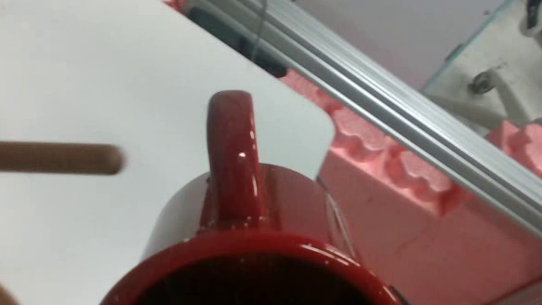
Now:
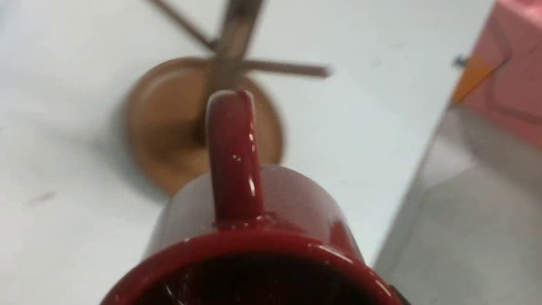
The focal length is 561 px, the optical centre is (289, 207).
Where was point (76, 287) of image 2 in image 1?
out of view
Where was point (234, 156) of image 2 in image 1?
moved
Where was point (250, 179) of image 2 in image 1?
moved
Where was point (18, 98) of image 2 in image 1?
out of view
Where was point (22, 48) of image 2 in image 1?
out of view
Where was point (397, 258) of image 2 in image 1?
out of view
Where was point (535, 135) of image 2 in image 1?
hidden
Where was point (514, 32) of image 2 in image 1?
[351, 183]
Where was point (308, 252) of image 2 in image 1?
moved
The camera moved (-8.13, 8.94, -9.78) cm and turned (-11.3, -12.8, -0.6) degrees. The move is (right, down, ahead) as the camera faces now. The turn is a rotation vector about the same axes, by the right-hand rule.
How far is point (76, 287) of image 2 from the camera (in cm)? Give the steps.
Match in image 1: out of view, so can't triangulate
Depth by eye ~ 44.8 cm
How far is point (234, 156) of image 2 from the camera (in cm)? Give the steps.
Match in image 1: it moved, so can't triangulate
Depth by eye ~ 12.6 cm
